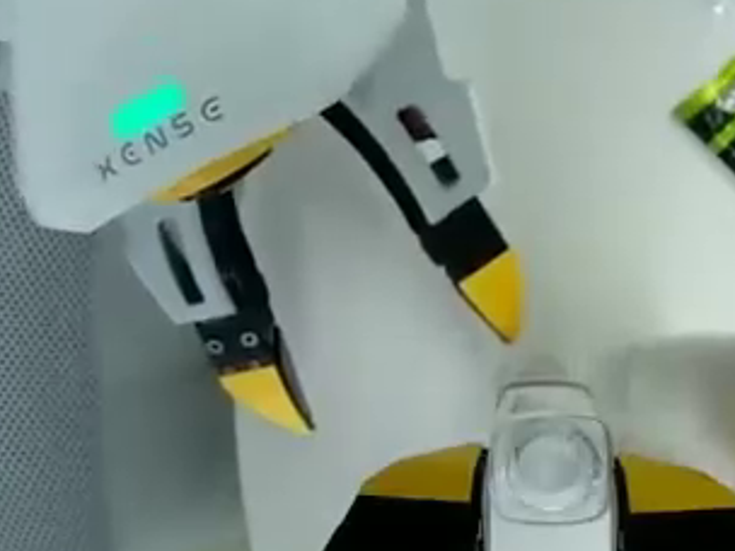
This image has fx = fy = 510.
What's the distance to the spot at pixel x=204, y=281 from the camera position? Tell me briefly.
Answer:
About 14.9 centimetres from the camera.
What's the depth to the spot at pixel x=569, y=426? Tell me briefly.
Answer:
That's 10.5 centimetres.
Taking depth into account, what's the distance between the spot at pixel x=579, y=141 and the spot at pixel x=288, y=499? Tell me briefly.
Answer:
I'd say 23.6 centimetres.
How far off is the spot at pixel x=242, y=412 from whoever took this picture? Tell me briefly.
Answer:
The camera is 26.3 centimetres from the spot at pixel x=242, y=412.
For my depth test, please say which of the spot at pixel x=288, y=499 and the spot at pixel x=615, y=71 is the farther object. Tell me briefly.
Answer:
The spot at pixel x=288, y=499 is further.
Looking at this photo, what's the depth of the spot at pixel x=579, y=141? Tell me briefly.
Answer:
That's 22.2 centimetres.
